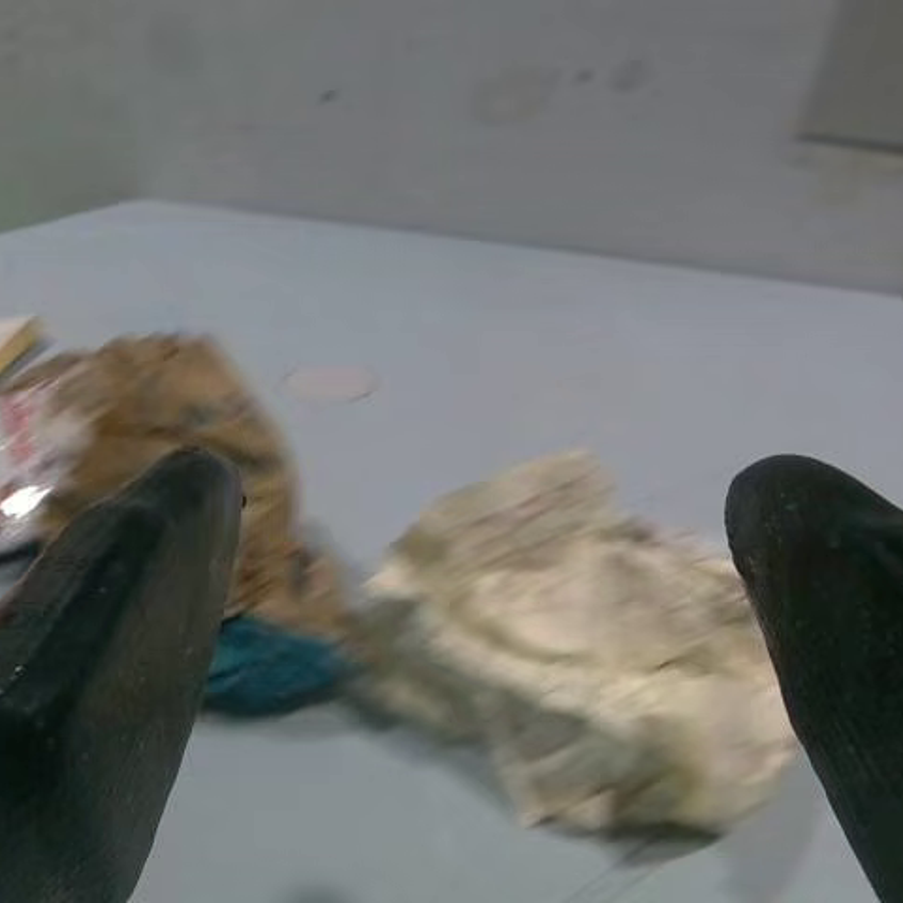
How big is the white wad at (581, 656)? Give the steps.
Real size ≈ 11.0 cm
Edges: (414, 524), (764, 800)
Apparent size = √((764 − 414)² + (800 − 524)²) = 446 px
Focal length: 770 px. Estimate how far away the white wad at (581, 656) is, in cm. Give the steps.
Distance = focal length × real size / apparent size = 770 × 11.0 / 446 = 19.0 cm
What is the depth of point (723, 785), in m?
0.180
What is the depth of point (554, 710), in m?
0.185
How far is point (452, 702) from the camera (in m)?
0.200
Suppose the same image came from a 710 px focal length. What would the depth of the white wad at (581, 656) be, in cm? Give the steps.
Distance = focal length × real size / apparent size = 710 × 11.0 / 446 = 17.5 cm
